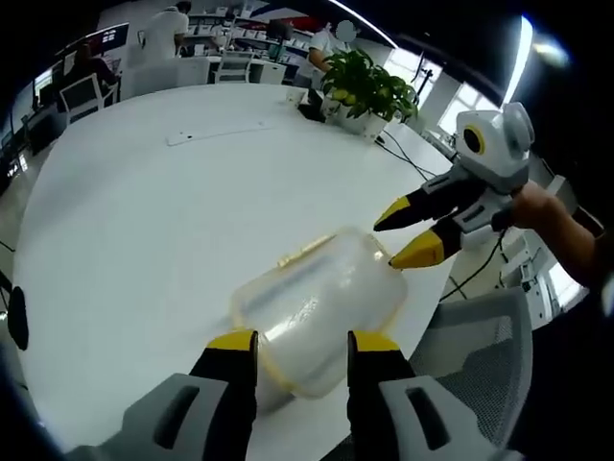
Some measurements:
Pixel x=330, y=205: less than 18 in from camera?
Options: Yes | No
Yes
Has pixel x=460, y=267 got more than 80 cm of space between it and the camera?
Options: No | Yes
Yes
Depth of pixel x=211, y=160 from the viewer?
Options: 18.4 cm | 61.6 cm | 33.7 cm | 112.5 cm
33.7 cm
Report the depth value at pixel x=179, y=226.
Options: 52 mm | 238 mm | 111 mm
238 mm
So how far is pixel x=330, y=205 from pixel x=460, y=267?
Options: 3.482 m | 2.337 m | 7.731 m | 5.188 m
2.337 m
